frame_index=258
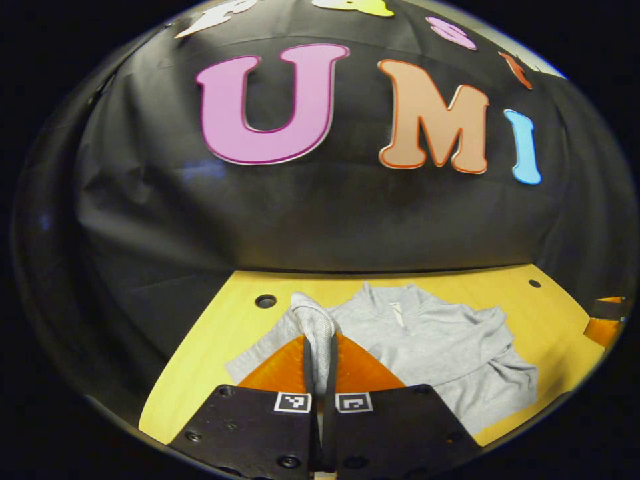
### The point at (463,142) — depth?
14.6 inches

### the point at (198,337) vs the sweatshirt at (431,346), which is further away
the point at (198,337)

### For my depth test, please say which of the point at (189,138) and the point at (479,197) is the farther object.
the point at (479,197)

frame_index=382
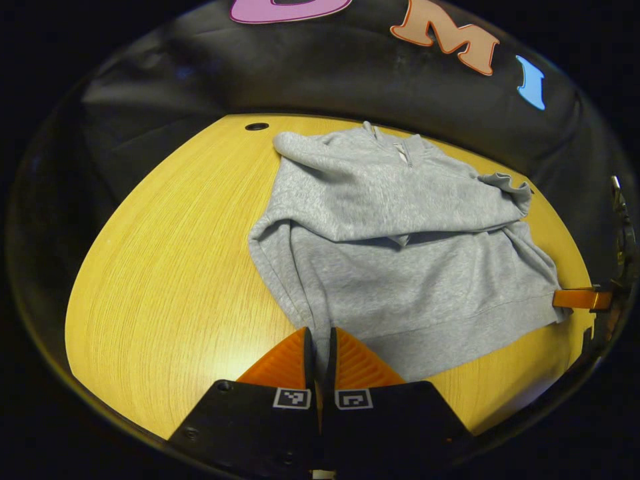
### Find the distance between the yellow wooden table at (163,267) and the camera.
6.7 inches

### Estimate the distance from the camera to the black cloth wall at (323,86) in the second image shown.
13.9 inches

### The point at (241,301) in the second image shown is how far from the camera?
6.4 inches

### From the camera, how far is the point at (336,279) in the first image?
21.9 inches

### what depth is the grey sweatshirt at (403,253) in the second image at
7.8 inches

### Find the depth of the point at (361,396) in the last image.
2.3 inches

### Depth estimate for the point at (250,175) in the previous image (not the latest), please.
16.2 inches

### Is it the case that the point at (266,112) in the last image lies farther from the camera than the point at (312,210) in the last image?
yes

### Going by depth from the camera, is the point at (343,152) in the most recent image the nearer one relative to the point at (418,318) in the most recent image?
no

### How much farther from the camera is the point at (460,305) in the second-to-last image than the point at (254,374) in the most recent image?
11.7 inches

